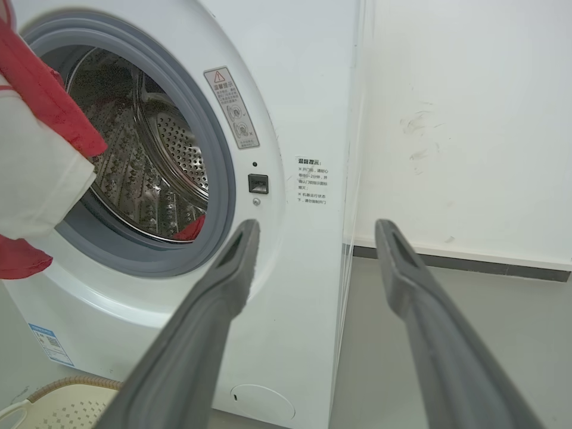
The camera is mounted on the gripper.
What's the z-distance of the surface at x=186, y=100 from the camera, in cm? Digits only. 31
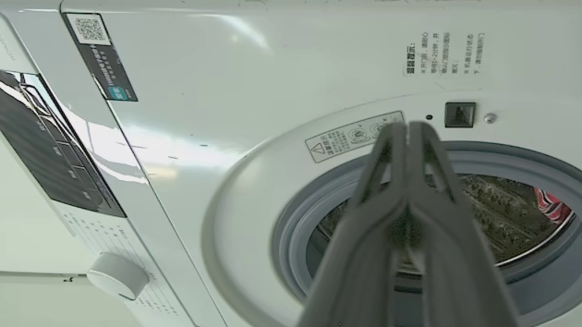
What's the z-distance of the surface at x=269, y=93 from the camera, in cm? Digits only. 31
